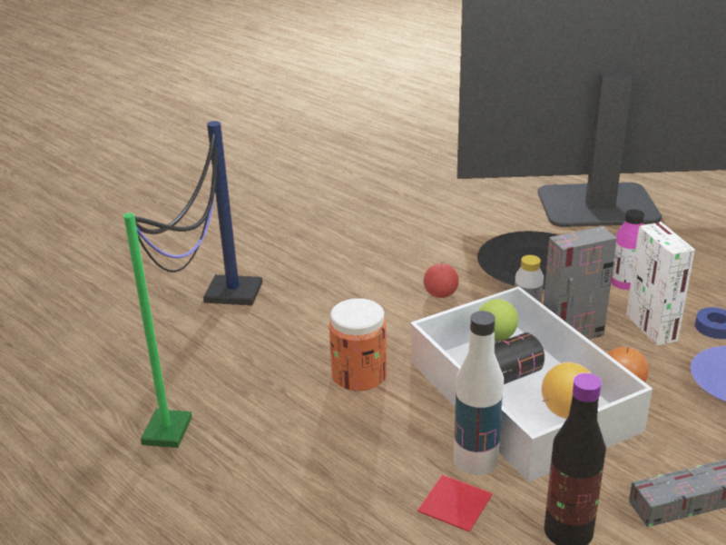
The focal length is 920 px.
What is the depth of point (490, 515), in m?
1.161
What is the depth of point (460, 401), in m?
1.176
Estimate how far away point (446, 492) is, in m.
1.192
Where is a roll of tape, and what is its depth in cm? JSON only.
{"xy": [709, 321], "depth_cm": 147.7}
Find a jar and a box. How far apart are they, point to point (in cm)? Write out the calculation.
Jar: pixel (358, 344), depth ≈ 132.7 cm
Box: pixel (581, 279), depth ≈ 140.4 cm
Difference in the image plane ≈ 35.1 cm
Depth difference = 140.4 - 132.7 = 7.7 cm
Straight-line distance = sqrt(difference in the image plane^2 + depth difference^2) = sqrt(35.1^2 + 7.7^2) = 35.9 cm
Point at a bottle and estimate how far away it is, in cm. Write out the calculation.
Location: (478, 401)
Edges: (455, 392), (502, 393)
Span in the image = sqrt((502 - 455)^2 + (393 - 392)^2) = 47 px
True span ≈ 5.8 cm
Depth = focal length * true span / span in the image = 920 * 5.8 / 47 = 113.5 cm
